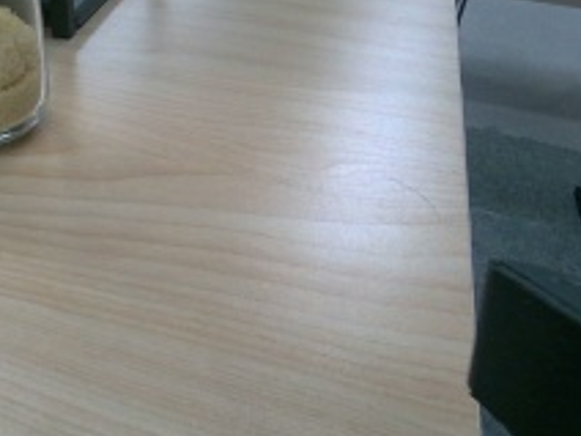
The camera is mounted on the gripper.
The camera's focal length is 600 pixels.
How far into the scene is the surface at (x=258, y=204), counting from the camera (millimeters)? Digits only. 217
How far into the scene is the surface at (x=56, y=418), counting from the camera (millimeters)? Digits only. 136
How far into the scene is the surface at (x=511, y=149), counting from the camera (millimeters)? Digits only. 1629
